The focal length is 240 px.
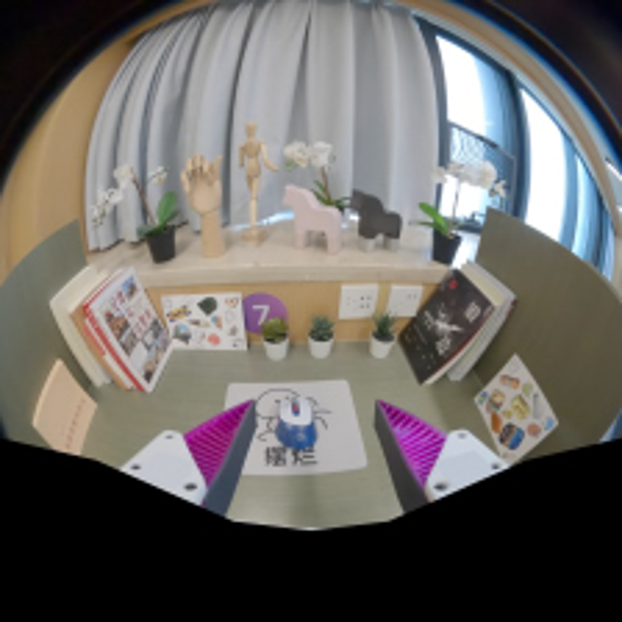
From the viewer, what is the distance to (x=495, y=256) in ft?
1.425

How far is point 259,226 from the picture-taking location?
76.6cm

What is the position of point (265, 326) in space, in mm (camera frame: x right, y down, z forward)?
(-102, 35, 530)

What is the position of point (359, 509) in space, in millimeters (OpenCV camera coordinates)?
(76, 315, 277)

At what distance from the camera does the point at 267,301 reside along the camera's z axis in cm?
54.2

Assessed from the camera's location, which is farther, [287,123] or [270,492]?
[287,123]

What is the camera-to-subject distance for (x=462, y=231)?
3.099 feet

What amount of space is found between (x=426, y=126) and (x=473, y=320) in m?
0.722

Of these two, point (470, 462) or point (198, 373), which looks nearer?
point (470, 462)

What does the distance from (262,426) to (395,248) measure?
0.523 metres

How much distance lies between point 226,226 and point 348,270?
50.4 cm

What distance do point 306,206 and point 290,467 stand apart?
0.527 meters

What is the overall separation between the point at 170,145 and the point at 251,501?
3.443 ft

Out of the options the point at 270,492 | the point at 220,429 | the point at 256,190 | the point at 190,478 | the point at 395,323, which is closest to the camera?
the point at 190,478

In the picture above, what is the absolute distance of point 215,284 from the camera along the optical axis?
0.509 metres

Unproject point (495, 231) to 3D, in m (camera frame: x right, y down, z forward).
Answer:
(0.431, -0.183, 0.421)

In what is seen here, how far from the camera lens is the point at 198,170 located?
0.422 metres

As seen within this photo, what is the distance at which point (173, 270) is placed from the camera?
0.476 meters

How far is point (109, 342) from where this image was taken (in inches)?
13.89

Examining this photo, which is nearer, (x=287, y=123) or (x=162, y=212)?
(x=162, y=212)

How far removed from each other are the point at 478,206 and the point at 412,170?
577 millimetres

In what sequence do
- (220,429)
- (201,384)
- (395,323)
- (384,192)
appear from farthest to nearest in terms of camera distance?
(384,192)
(395,323)
(201,384)
(220,429)

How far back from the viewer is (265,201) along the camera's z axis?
2.536ft
